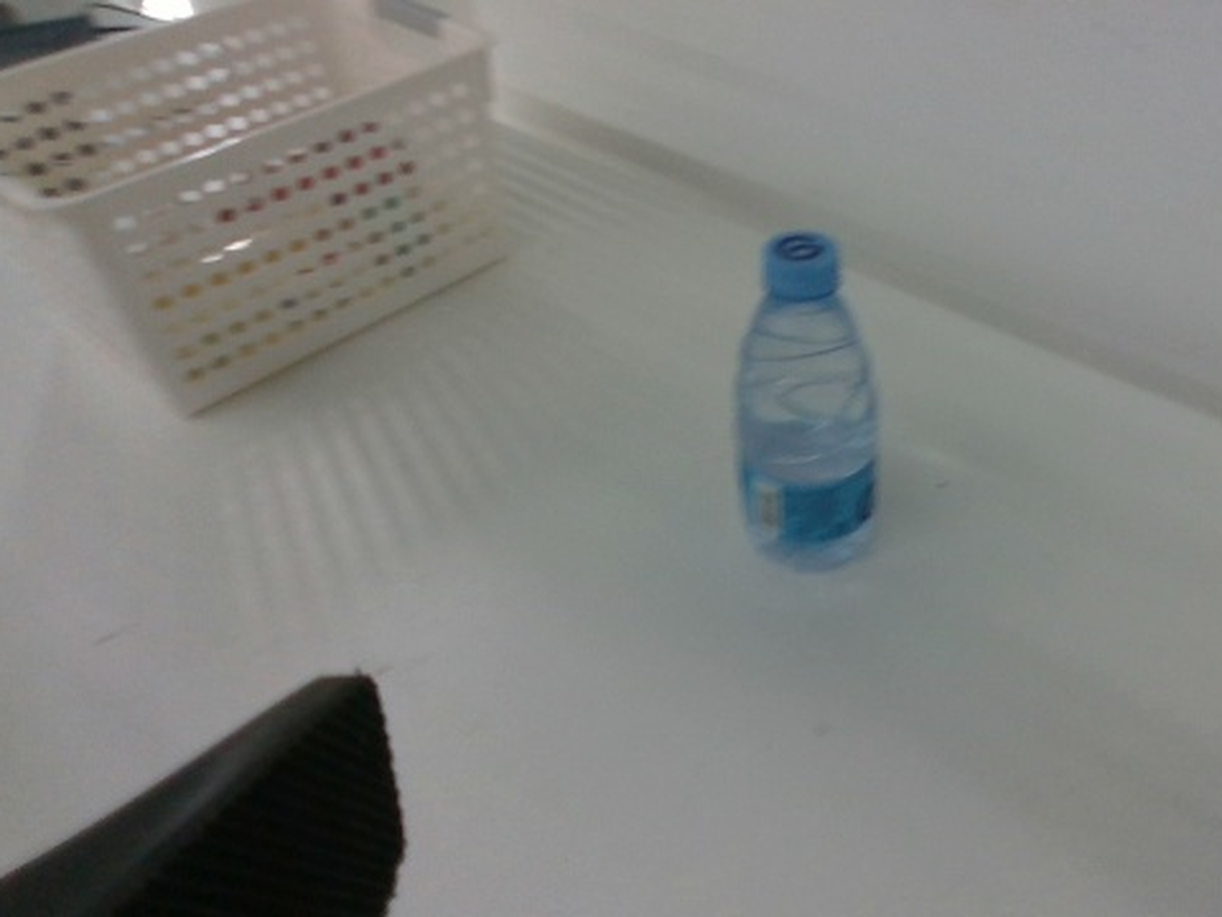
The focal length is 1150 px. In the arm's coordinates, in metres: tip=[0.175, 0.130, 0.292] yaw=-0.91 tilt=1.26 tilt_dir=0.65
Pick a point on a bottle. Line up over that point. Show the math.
Bottle: pixel (808, 406)
Spot straight below the gripper: below the image
Gap right in the image ≈ 0.001 m
Gap up in the image ≈ 0.341 m
Image right, in the arm's axes = (cos(yaw), sin(yaw)) = (cos(-0.91), sin(-0.91)) = (0.614, -0.790)
Image up, in the arm's axes = (-sin(yaw), cos(yaw)) = (0.790, 0.614)
Move = gap right × image right + gap up × image up = 0.001 × (0.614, -0.790) + 0.341 × (0.790, 0.614) = (0.270, 0.209) m
Goal = tip + move = (0.175, 0.130) + (0.270, 0.209) = (0.445, 0.339) m
Length of the move = √(0.270² + 0.209²) = 0.341 m
Already lined up (within 0.02 m)? 0.341 ≥ 0.02, so no
